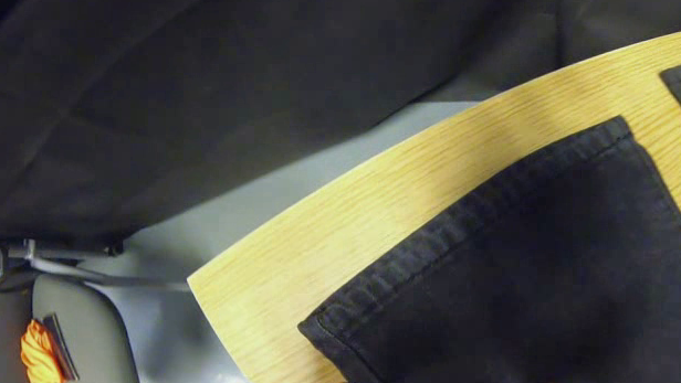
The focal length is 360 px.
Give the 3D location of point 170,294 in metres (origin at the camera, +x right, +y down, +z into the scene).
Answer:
(-0.583, 0.339, 1.032)

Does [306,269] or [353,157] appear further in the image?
[353,157]

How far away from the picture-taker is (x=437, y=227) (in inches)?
5.68

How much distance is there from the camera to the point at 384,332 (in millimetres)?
140

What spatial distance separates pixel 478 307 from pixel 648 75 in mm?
183

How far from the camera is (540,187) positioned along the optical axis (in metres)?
0.14

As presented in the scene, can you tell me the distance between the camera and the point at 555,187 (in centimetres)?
13.6

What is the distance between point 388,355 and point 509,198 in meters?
0.10

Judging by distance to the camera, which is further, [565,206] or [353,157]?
[353,157]

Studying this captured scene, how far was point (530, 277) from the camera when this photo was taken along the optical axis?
130 millimetres

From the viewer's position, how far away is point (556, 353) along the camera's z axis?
0.12 m

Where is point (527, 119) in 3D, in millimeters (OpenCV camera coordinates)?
(85, -42, 148)

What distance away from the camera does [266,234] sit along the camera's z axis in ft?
0.54

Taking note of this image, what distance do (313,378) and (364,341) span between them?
0.03 meters

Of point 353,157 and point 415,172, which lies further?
point 353,157

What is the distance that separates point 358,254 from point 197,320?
1051 mm

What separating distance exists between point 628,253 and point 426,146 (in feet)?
0.37

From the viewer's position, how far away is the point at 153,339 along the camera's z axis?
1028 mm

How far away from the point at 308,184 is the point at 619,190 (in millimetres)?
902

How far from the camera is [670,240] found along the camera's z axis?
0.376 feet

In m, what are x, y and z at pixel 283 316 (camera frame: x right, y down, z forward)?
(-0.029, 0.063, 0.154)
